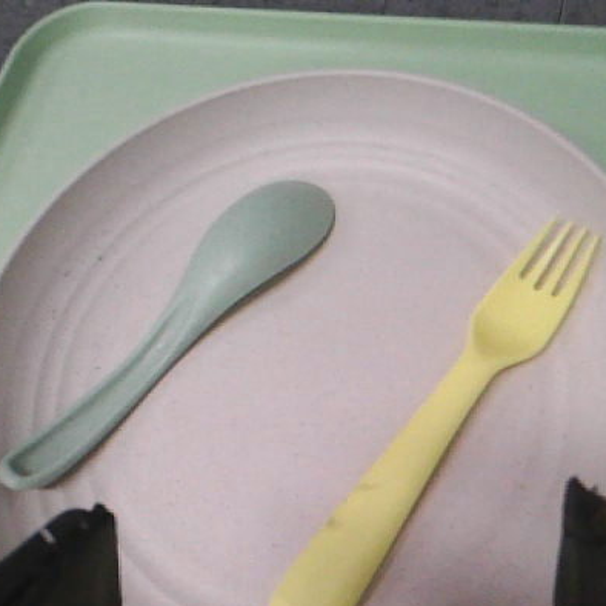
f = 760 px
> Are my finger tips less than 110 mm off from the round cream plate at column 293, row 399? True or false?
False
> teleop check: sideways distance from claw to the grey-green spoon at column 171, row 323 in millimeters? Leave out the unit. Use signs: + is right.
-56
